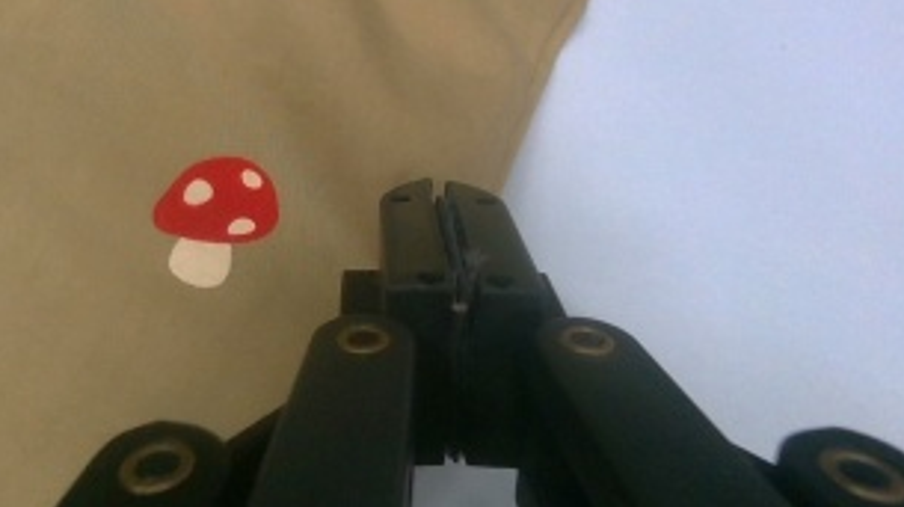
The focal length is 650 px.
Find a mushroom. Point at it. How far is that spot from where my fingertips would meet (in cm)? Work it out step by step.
Where the fingertips would meet: pixel (423, 241), depth ~ 11.2 cm
Mushroom: pixel (217, 203), depth ~ 13.6 cm
Forward = object depth - fingertip depth = 13.6 - 11.2 = 2.4 cm
Right of the fingertips ~ -4.1 cm
Down from the fingertips ~ -0.7 cm
Distance = sqrt(forward**2 + right**2 + down**2) = sqrt(2.4**2 + (-4.1)**2 + (-0.7)**2) = 4.8 cm
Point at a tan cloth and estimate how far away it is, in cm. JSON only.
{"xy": [51, 22], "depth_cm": 14.8}
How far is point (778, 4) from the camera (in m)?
0.179
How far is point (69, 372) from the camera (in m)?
0.120
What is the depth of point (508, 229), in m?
0.092
